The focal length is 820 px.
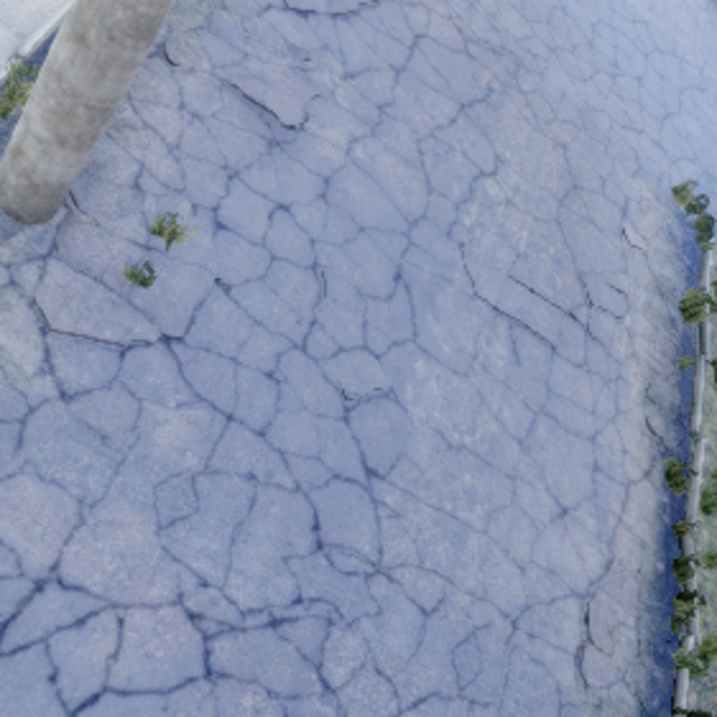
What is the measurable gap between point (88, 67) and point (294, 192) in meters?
3.36

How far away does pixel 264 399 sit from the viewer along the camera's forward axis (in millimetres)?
7363

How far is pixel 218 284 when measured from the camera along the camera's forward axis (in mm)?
7593

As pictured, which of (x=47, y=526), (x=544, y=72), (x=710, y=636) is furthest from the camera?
(x=544, y=72)

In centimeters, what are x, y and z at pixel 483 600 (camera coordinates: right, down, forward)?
(125, 237, 781)

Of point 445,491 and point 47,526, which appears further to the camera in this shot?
point 445,491

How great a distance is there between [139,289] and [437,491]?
3.36 metres

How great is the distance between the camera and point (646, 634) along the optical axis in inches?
351

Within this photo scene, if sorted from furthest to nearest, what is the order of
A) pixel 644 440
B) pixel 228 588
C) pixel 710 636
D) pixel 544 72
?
pixel 544 72 → pixel 644 440 → pixel 710 636 → pixel 228 588

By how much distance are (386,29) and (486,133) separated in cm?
185

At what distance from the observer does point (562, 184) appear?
11.7 meters

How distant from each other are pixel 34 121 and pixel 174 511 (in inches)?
117

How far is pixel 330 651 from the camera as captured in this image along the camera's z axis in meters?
6.72

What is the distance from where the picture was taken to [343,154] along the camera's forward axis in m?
9.25

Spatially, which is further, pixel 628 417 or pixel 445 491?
pixel 628 417

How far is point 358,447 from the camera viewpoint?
7.72 meters

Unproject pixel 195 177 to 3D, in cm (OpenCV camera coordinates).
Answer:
(-149, -169, 795)

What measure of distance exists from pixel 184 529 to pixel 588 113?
9779mm

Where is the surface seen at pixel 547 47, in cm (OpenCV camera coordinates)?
(308, -499, 1304)

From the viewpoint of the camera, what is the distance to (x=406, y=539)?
760 cm

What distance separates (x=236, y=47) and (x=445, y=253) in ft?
10.4

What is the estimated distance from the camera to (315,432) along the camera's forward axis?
7.52 metres

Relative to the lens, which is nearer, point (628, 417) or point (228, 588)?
point (228, 588)
